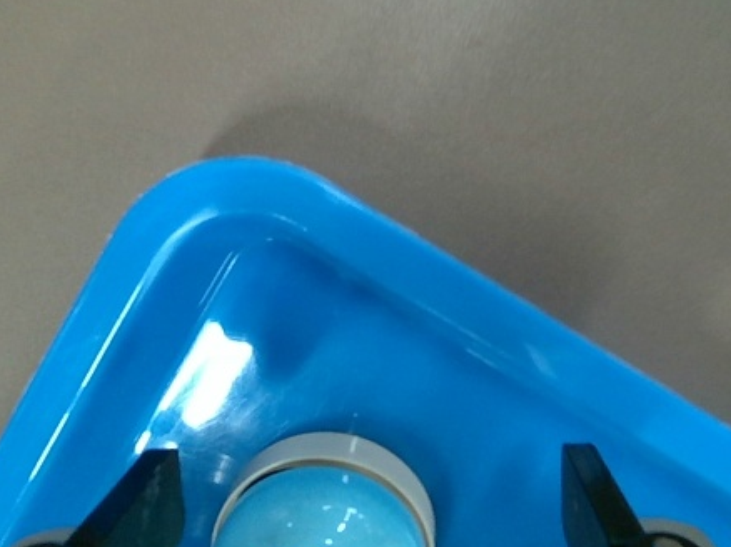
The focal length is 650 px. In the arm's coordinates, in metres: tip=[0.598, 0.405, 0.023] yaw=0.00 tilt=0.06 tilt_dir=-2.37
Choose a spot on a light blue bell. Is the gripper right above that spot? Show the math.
Light blue bell: pixel (326, 546)
Where the gripper would land: (380, 410)
Gap right in the picture ≈ -0.012 m
Gap up in the picture ≈ -0.023 m
Picture right, in the arm's axes = (cos(yaw), sin(yaw)) = (cos(0.00), sin(0.00)) = (1.000, 0.000)
Picture up, in the arm's axes = (-sin(yaw), cos(yaw)) = (0.000, 1.000)
Move = gap right * picture right + gap up * picture up = -0.012 * (1.000, 0.000) + (-0.023) * (0.000, 1.000) = (-0.012, -0.023) m
Target = tip + move = (0.598, 0.405) + (-0.012, -0.023) = (0.586, 0.382) m
Length of the move = sqrt((-0.012)^2 + (-0.023)^2) = 0.026 m
Lined up (within 0.02 m)? 0.026 >= 0.02, so no
